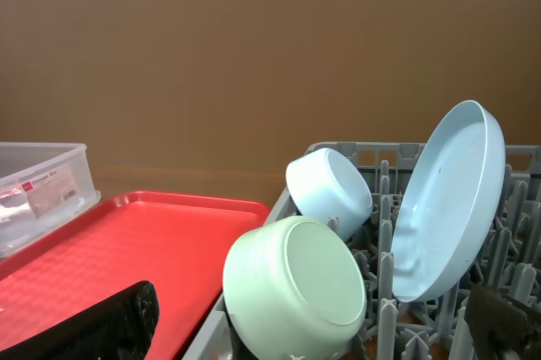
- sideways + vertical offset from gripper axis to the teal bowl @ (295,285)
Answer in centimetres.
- Left: 1.2 centimeters; down: 7.9 centimeters.
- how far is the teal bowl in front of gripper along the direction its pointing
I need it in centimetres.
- 9.1 centimeters.
